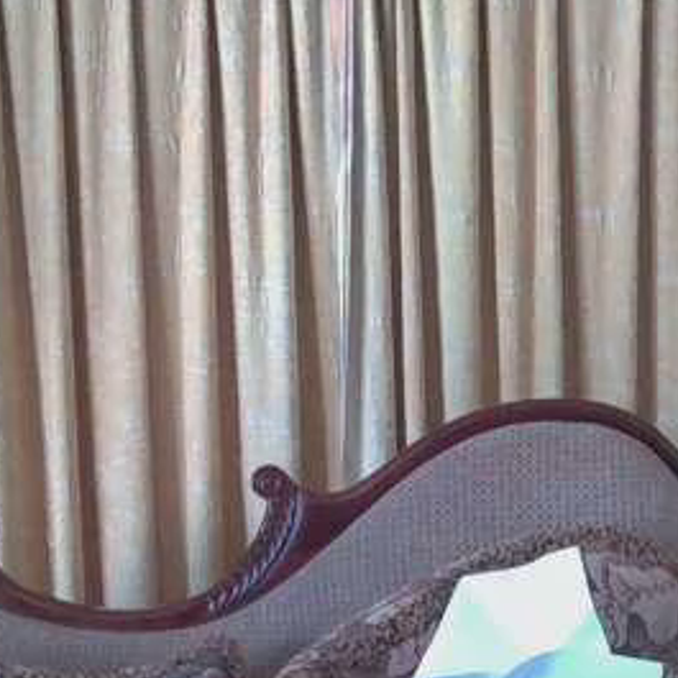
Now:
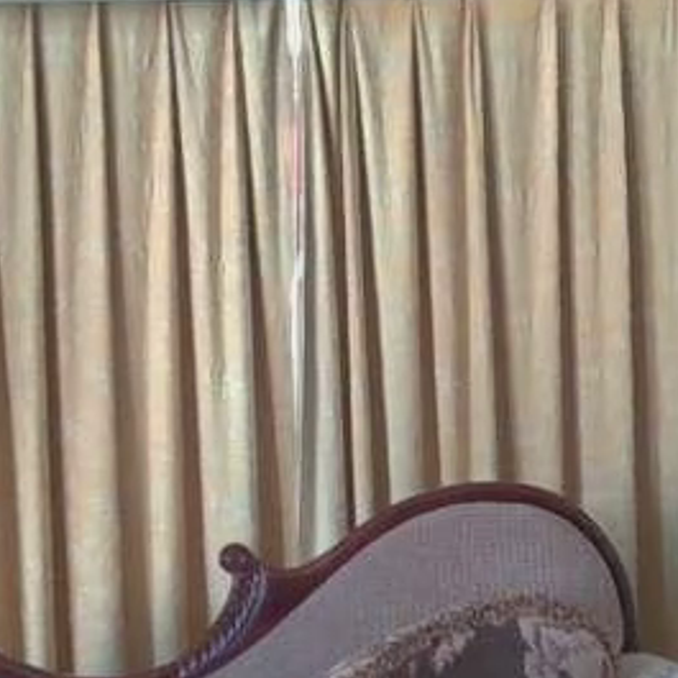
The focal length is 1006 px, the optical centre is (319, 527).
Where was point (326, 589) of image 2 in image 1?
[370, 517]
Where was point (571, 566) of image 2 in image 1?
[645, 494]
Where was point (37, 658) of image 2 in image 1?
[63, 586]
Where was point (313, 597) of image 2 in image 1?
[356, 525]
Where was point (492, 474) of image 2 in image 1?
[557, 390]
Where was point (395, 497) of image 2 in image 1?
[449, 415]
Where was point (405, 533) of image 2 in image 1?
[459, 455]
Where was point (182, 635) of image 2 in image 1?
[218, 564]
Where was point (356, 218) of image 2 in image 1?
[411, 101]
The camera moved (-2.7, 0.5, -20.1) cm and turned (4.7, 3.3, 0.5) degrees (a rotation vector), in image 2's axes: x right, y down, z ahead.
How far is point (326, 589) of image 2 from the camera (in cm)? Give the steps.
Match in image 1: (370, 517)
Lens distortion: small
With the camera's turn undone = (370, 517) rotated by (-4.7, -3.3, -0.5) degrees = (312, 599)
Disparity in x = 312 − 326 = -14 px
Pixels from centre = 312 − 319 = -7 px
Depth = (focal length × move right − pixels from centre × move ahead) / disparity = (1006 × (-2.7) − (-7) × (-20.1)) / (-14) = (-2716.2 − 140.7) / (-14) = -2856.9 / (-14) = 204.1 cm
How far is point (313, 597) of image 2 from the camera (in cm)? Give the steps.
Match in image 1: (356, 525)
Lens distortion: small
With the camera's turn undone = (356, 525) rotated by (-4.7, -3.3, -0.5) degrees = (298, 608)
Disparity in x = 298 − 313 = -15 px
Pixels from centre = 298 − 319 = -21 px
Depth = (focal length × move right − pixels from centre × move ahead) / disparity = (1006 × (-2.7) − (-21) × (-20.1)) / (-15) = (-2716.2 − 422.1) / (-15) = -3138.3 / (-15) = 209.2 cm
